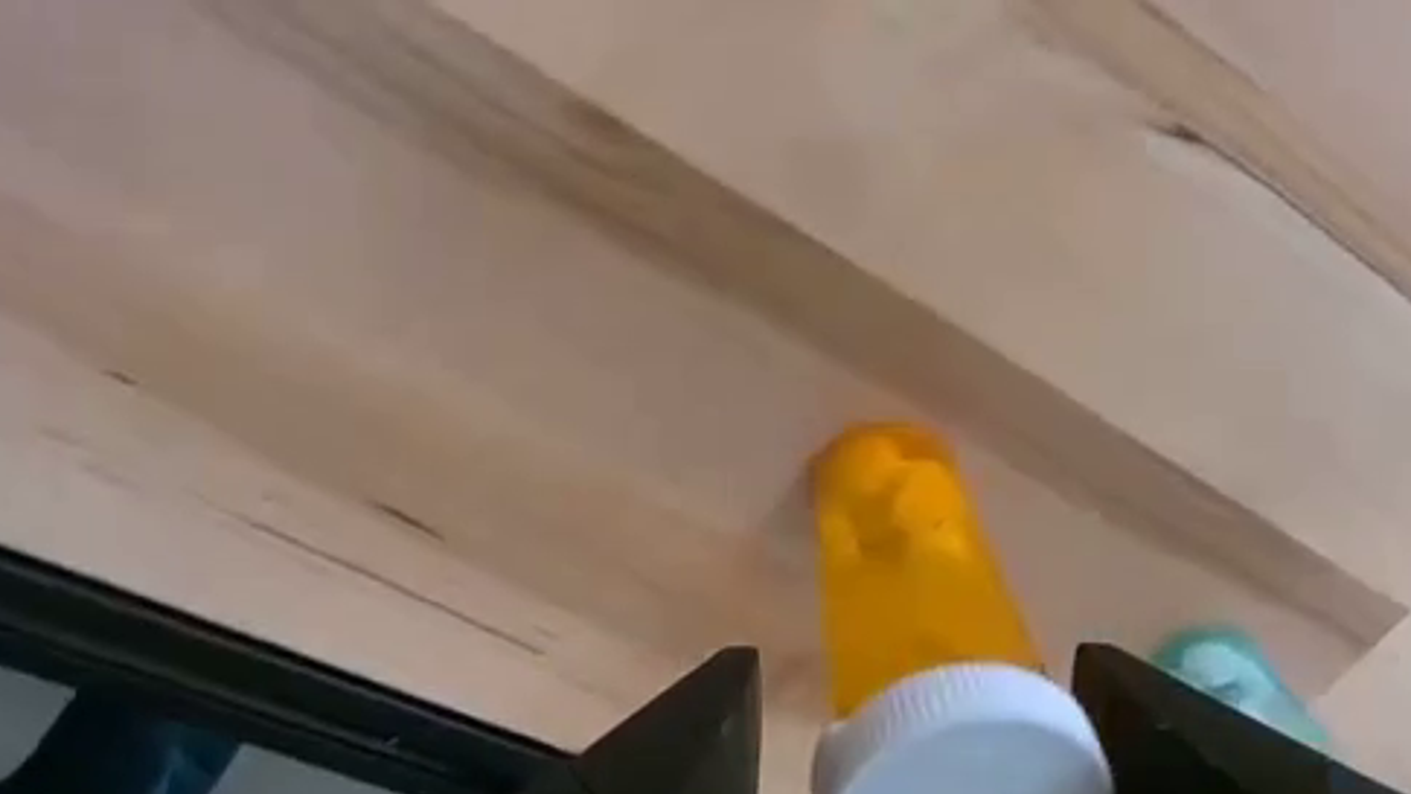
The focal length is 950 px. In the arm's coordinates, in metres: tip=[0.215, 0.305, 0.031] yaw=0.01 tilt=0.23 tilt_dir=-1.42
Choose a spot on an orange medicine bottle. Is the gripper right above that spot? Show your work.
Orange medicine bottle: at (958, 757)
Where the gripper would land: (930, 679)
Error right in the picture: about 0.000 m
Error up in the picture: about 0.009 m (measured in the arm's xy plane; from this camera angle, the point appears below the landing spot)
Picture right, in the arm's axes = (cos(yaw), sin(yaw)) = (cos(0.01), sin(0.01)) = (1.000, 0.010)
Picture up, in the arm's axes = (-sin(yaw), cos(yaw)) = (-0.010, 1.000)
Move = error right * picture right + error up * picture up = 0.000 * (1.000, 0.010) + 0.009 * (-0.010, 1.000) = (0.000, 0.009) m
Goal = tip + move = (0.215, 0.305) + (0.000, 0.009) = (0.215, 0.314) m
Length of the move = sqrt(0.000^2 + 0.009^2) = 0.009 m
Lined up (within 0.02 m)? 0.009 < 0.02, so yes
